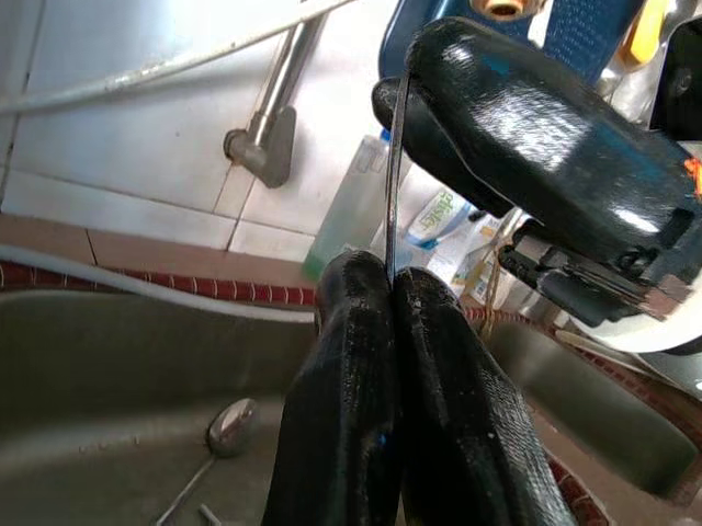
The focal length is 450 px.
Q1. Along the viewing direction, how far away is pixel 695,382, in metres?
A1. Looks like 0.126 metres.

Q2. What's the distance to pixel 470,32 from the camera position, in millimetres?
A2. It's roughly 88 millimetres from the lens.

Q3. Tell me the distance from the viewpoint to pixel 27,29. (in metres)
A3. Pixel 27,29 sits about 0.293 metres away.

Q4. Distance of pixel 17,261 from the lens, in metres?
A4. 0.287 metres, roughly.

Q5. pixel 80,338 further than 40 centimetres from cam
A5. Nope

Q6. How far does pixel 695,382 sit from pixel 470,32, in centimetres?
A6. Approximately 11.7 centimetres.

